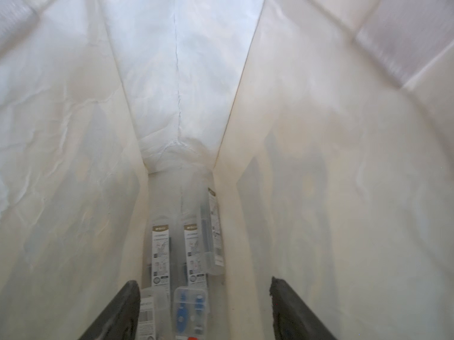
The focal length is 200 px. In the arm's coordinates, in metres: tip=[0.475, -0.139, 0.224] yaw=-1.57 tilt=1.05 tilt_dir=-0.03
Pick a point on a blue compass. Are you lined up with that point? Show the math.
Blue compass: at (190, 309)
Where the gripper would land, going straight down: (196, 308)
Error right in the picture ≈ -0.007 m
Error up in the picture ≈ -0.001 m
Picture right, in the arm's axes = (cos(yaw), sin(yaw)) = (cos(-1.57), sin(-1.57)) = (0.001, -1.000)
Picture up, in the arm's axes = (-sin(yaw), cos(yaw)) = (1.000, 0.001)
Move = error right × picture right + error up × picture up = -0.007 × (0.001, -1.000) + (-0.001) × (1.000, 0.001) = (-0.001, 0.007) m
Target = tip + move = (0.475, -0.139) + (-0.001, 0.007) = (0.474, -0.132) m
Distance to move = √((-0.001)² + 0.007²) = 0.007 m
Lined up (within 0.02 m)? 0.007 < 0.02, so yes
